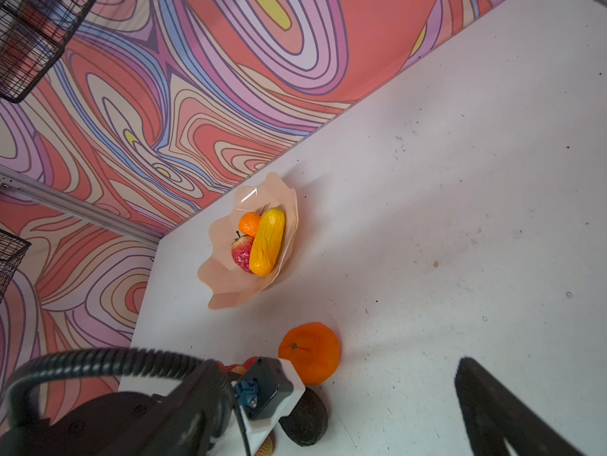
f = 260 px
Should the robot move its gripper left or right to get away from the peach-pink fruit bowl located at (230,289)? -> right
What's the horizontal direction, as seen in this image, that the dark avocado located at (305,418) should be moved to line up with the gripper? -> right
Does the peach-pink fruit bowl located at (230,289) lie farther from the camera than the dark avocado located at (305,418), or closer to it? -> farther
